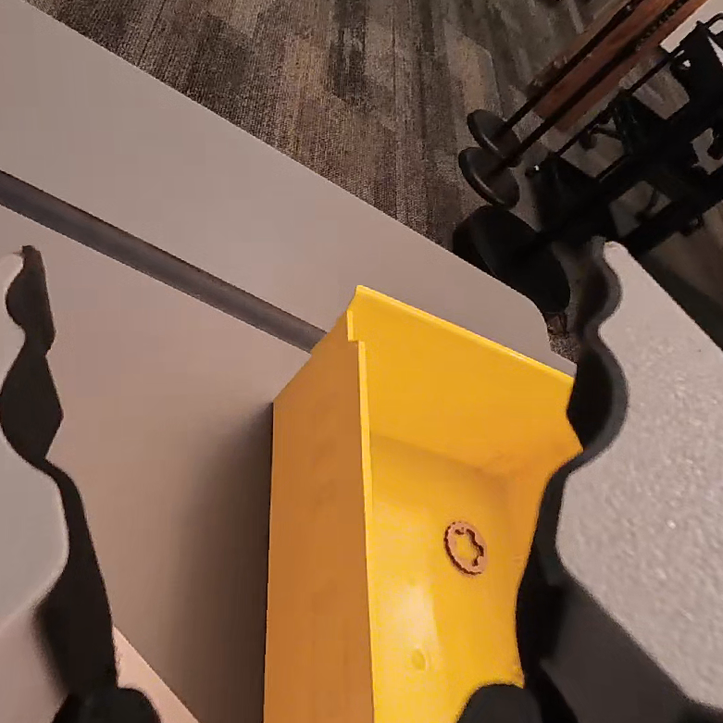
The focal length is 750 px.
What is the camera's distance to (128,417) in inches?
14.83

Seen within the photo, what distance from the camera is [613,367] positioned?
0.10 meters

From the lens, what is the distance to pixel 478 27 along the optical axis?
3104mm

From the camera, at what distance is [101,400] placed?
1.223ft

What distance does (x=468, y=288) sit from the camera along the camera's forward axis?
638 millimetres

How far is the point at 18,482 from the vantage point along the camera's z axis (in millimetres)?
80

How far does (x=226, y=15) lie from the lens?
1957mm
